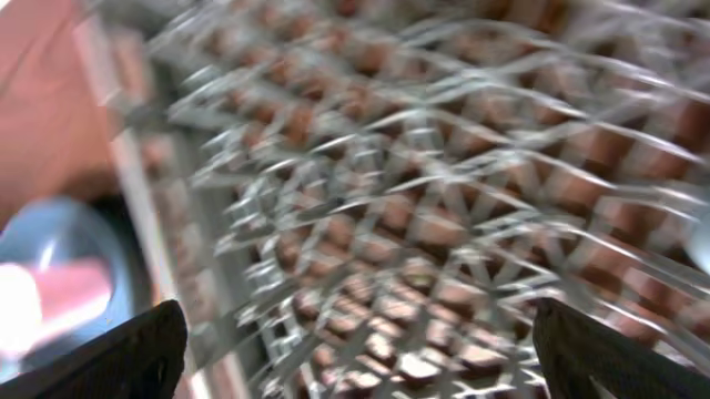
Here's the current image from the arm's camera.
In this photo, does point (37, 91) lie less than 25 centimetres from the point the shot was taken from?
no

Tell me the depth offset from point (305, 161) to point (95, 239). Use a full sentence.
The range offset of point (95, 239) beyond point (305, 161) is 9.3 centimetres.

In this image, is point (466, 258) over 70 centimetres away from the camera?
no

Can you measure point (95, 239) to point (679, 149)? Use a full sentence.
Going straight from point (95, 239) to point (679, 149) covers 54.9 centimetres.

